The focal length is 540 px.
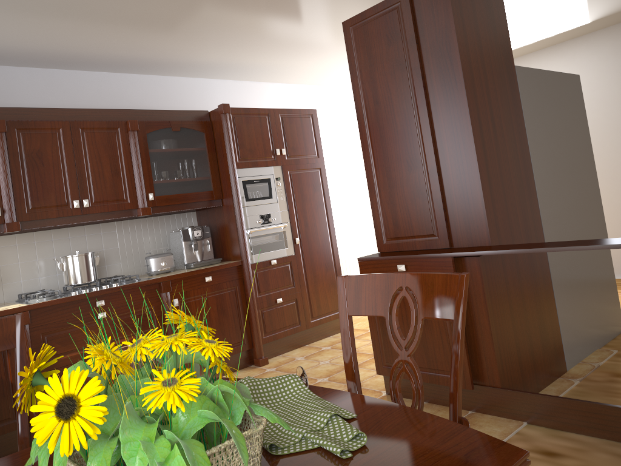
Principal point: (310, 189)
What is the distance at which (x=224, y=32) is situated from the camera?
3.78m

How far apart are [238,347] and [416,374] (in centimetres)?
319

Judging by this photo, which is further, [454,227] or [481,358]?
[454,227]

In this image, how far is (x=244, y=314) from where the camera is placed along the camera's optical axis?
4.12m

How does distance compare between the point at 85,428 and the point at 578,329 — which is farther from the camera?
the point at 578,329

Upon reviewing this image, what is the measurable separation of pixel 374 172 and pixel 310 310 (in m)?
1.85

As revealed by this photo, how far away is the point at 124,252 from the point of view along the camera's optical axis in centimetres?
416

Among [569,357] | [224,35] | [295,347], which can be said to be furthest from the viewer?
[295,347]

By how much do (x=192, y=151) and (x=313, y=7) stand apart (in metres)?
1.43

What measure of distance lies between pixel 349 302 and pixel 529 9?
3.93m

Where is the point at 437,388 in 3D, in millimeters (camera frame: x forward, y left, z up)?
(2799, -663, -1036)

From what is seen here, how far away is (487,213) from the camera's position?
8.75 ft

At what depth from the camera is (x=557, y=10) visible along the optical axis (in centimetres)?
444

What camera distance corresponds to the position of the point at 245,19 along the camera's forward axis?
11.8 ft

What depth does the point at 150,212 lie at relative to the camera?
150 inches

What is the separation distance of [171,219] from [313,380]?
1803 mm

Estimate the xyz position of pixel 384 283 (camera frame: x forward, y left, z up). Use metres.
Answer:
(1.15, -0.16, -0.20)

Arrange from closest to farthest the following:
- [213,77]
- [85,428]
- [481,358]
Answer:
[85,428] < [481,358] < [213,77]

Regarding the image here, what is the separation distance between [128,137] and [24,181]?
2.47 feet

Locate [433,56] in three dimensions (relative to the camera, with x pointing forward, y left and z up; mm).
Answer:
(2806, -643, 701)

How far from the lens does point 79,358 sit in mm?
3301

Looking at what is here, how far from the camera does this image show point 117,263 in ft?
13.5

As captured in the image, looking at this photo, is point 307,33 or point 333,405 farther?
point 307,33
